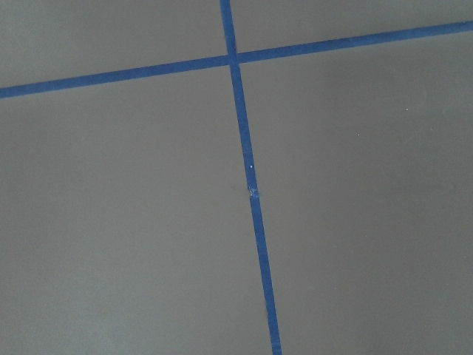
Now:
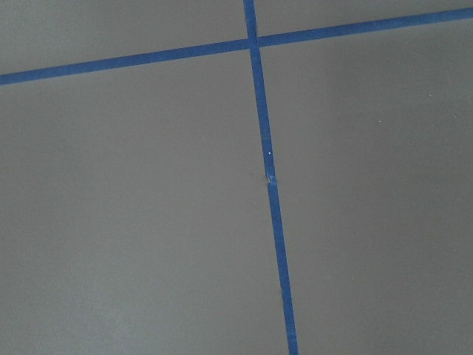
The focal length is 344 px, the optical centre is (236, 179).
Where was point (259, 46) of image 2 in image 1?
[239, 62]
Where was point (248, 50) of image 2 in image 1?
[228, 66]
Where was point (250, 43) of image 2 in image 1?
[230, 59]
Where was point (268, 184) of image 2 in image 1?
[250, 197]
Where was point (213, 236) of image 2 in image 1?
[197, 249]
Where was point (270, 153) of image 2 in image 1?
[251, 166]
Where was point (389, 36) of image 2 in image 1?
[366, 52]
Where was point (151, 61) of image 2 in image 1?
[131, 78]
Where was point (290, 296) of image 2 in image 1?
[274, 307]
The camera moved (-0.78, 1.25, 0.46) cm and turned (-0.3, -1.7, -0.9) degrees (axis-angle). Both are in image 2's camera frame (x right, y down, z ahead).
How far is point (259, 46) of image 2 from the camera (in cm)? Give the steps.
Match in image 1: (239, 62)
Lens distortion: small
Without the rotation = (239, 62) rotated by (0.3, 1.7, 0.9) degrees = (251, 60)
Shift in y = 60 - 46 = 14 px
Pixels from centre = 60 - 179 = -119 px
Depth = (focal length × move down - pixels from centre × move ahead) / shift = (344 × 1.25 - (-119) × 0.46) / 14 = (430 - (-54.74)) / 14 = 484.74 / 14 = 34.6 cm
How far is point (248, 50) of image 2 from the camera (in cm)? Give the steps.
Match in image 1: (228, 66)
Lens distortion: small
Without the rotation = (228, 66) rotated by (0.3, 1.7, 0.9) degrees = (240, 64)
Shift in y = 64 - 50 = 14 px
Pixels from centre = 64 - 179 = -115 px
Depth = (focal length × move down - pixels from centre × move ahead) / shift = (344 × 1.25 - (-115) × 0.46) / 14 = (430 - (-52.9)) / 14 = 482.9 / 14 = 34.5 cm
